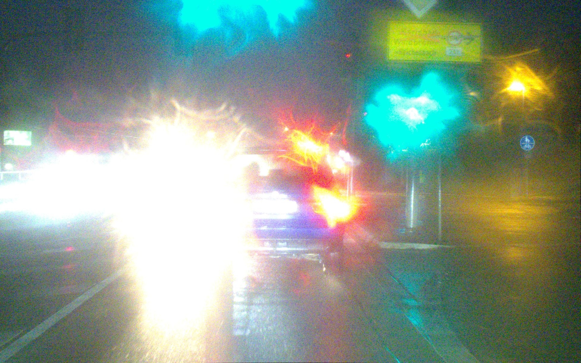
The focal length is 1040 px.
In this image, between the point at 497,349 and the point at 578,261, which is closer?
the point at 497,349

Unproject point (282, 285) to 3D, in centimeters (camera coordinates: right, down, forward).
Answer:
(-7, 129, 1245)

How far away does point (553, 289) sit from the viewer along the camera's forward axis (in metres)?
12.5

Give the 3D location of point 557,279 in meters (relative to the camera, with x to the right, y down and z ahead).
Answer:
(3.48, 1.30, 13.43)

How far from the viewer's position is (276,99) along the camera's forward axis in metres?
12.5

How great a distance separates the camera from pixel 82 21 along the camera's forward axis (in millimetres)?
34118

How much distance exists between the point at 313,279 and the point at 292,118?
1942 millimetres

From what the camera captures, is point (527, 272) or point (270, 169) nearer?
point (270, 169)

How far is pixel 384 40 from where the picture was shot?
75.2 feet

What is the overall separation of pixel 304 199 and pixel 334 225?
1.57 feet

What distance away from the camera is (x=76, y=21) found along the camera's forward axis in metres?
34.3

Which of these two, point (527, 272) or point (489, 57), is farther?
point (489, 57)

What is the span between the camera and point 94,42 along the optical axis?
3400cm

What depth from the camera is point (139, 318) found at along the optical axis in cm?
1003

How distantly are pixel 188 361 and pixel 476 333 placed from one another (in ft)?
9.69

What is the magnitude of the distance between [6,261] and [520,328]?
28.6 feet

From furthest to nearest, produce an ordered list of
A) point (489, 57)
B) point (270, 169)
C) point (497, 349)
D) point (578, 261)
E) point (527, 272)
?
point (489, 57) > point (578, 261) > point (527, 272) > point (270, 169) > point (497, 349)

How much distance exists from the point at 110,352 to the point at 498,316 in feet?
13.3

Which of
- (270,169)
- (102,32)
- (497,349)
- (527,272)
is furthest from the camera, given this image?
(102,32)

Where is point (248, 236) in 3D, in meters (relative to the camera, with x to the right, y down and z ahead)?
(-0.48, 0.70, 12.46)

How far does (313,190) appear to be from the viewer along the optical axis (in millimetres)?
12491

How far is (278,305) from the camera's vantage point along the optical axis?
1235 centimetres

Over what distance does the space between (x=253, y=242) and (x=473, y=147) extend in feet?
103
